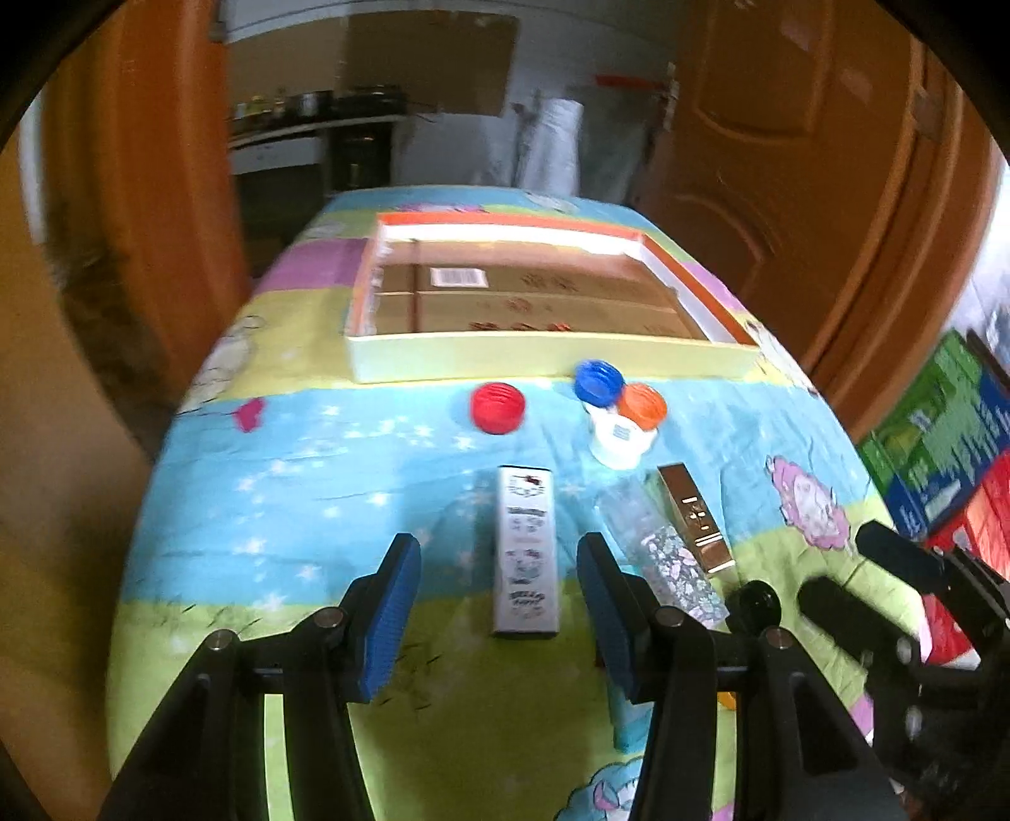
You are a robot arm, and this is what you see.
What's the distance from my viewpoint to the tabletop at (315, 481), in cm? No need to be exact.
17
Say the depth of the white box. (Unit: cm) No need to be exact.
15
